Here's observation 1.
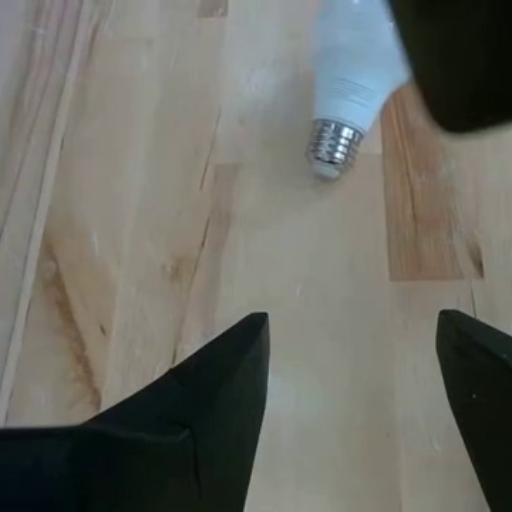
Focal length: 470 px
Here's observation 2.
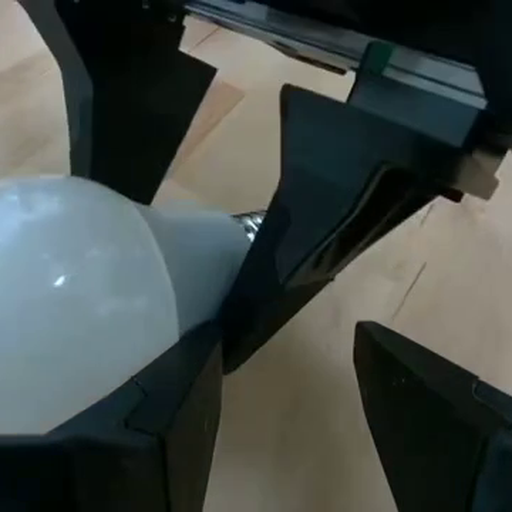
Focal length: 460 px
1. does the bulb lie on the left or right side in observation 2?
left
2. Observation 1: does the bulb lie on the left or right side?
right
